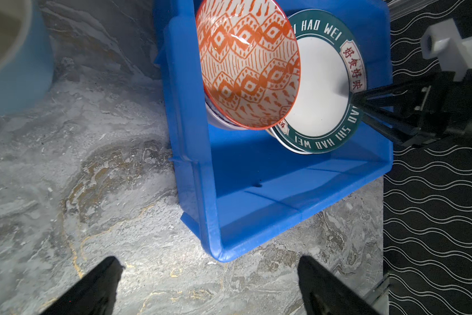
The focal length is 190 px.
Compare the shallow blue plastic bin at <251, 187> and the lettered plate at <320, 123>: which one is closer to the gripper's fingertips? shallow blue plastic bin
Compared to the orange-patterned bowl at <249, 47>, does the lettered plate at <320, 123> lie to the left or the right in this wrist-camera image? right
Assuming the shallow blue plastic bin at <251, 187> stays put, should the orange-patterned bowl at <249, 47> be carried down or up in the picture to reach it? down
